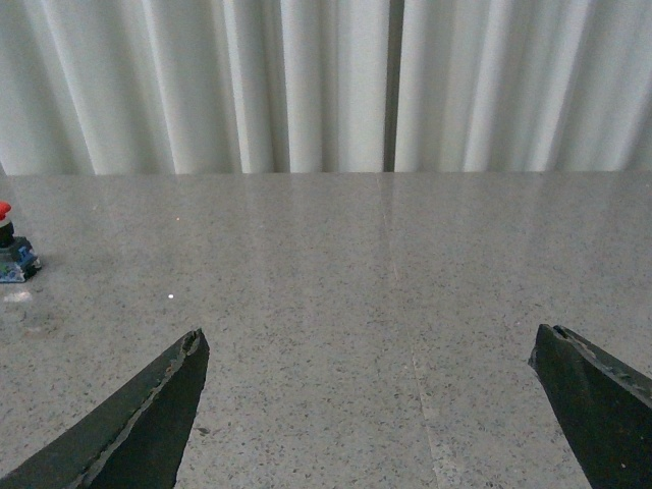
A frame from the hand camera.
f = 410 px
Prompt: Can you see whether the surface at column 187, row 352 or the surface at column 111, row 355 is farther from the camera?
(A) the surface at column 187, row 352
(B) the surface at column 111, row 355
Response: B

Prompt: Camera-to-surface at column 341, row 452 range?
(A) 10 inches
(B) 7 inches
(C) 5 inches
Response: A

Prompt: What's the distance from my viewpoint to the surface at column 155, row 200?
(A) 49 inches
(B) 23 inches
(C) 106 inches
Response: B

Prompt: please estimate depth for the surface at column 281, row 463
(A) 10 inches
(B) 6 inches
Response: A

